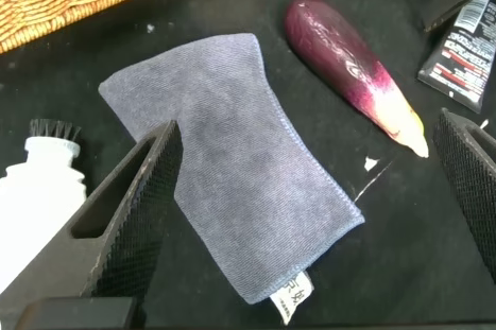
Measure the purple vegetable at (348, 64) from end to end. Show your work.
True size ≈ 16.0 cm
Opposite edges: (290, 6), (425, 141)
Size in pixels = √((425 − 290)² + (141 − 6)²) = 191 px
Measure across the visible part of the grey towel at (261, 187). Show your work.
True size ≈ 16.7 cm
Opposite edges: (168, 51), (312, 262)
Size in pixels = √((312 − 168)² + (262 − 51)²) = 255 px
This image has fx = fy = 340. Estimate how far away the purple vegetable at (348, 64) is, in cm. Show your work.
Distance from the camera = focal length × true size ÷ size in pixels = 340 × 16.0 ÷ 191 = 28.5 cm
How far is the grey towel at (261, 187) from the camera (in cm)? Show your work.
Distance from the camera = focal length × true size ÷ size in pixels = 340 × 16.7 ÷ 255 = 22.3 cm
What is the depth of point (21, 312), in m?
0.058
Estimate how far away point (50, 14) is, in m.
0.222
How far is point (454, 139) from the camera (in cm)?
10.8
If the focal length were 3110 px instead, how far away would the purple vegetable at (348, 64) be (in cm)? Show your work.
Distance from the camera = focal length × true size ÷ size in pixels = 3110 × 16.0 ÷ 191 = 260.5 cm
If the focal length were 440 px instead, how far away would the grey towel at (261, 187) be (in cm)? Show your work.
Distance from the camera = focal length × true size ÷ size in pixels = 440 × 16.7 ÷ 255 = 28.8 cm
